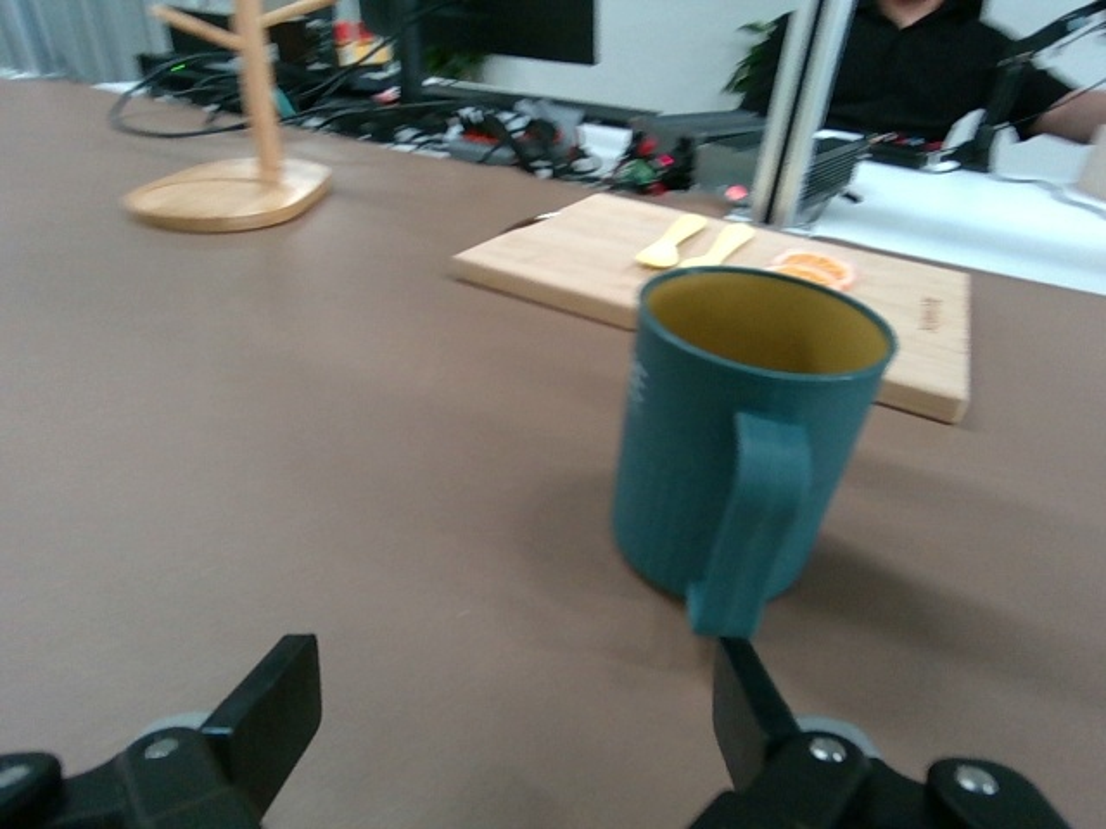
Measure the width of the dark teal cup from the image. Answer in millimeters.
=> 73mm.
Ranking the wooden mug tree and the dark teal cup by distance from the camera, which comes out farther?
=> The wooden mug tree.
Could you tell me how long the dark teal cup is in the real world (millimeters)?
=> 120mm.
